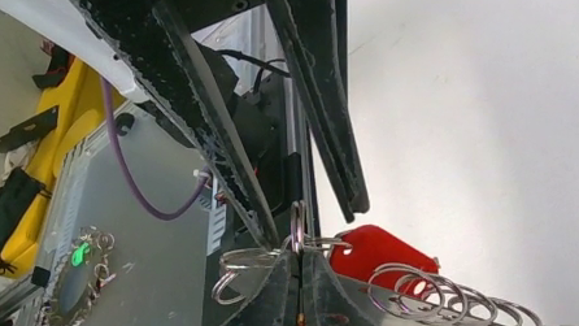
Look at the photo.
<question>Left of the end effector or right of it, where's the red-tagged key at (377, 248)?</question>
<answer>right</answer>
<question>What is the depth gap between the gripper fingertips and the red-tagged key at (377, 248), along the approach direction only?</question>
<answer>1.6 cm</answer>
